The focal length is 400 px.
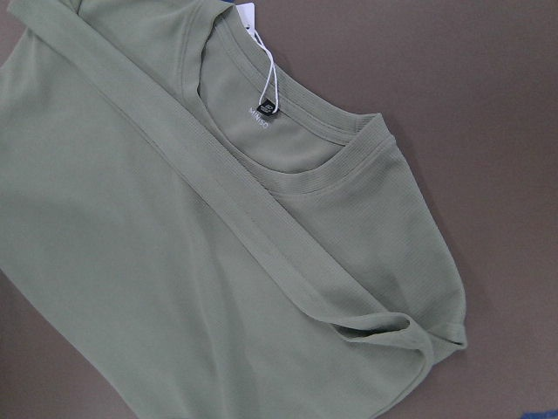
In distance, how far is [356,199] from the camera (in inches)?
12.77

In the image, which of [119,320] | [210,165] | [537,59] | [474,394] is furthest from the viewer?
[119,320]

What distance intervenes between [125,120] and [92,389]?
0.935 feet

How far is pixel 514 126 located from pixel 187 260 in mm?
290

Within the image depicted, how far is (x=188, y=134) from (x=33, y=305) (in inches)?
10.77

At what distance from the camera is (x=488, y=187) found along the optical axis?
29.2 centimetres

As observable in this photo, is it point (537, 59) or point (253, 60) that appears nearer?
point (537, 59)

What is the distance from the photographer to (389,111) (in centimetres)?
31.2

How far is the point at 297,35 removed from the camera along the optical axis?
33.2 cm

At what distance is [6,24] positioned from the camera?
0.438m

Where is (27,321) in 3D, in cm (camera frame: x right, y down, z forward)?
(-28.6, 12.9, 45.6)

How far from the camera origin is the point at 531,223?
28.4 cm

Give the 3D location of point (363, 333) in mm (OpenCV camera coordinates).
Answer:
(66, 100, 322)

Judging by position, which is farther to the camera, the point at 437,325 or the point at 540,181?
the point at 437,325

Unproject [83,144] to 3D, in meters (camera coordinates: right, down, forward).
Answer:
(-0.201, -0.065, 0.411)

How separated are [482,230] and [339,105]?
144 mm

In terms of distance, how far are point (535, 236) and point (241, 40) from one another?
277mm

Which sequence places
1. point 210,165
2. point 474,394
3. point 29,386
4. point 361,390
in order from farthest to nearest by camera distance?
point 29,386, point 210,165, point 361,390, point 474,394

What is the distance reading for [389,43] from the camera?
30.9cm

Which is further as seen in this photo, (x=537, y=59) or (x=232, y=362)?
(x=232, y=362)

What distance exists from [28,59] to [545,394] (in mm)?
562

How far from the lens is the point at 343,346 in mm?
335

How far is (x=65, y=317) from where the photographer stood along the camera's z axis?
0.434m
